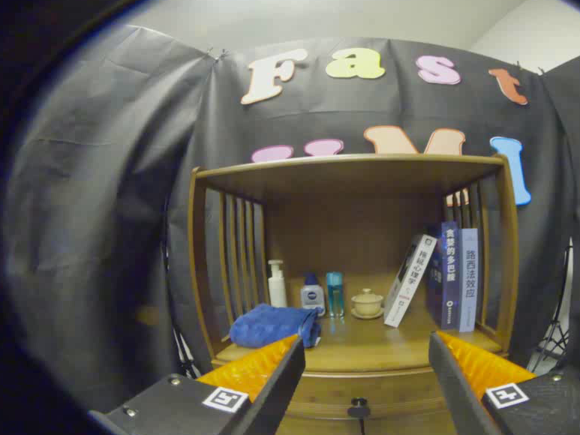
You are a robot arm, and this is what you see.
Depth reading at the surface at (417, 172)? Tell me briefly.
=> Close to 39 cm.
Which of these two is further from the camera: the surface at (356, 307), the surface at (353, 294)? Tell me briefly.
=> That would be the surface at (353, 294).
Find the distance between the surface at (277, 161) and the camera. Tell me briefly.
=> 39 cm from the camera.
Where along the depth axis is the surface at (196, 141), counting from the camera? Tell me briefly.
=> The camera is 87 cm from the surface at (196, 141).
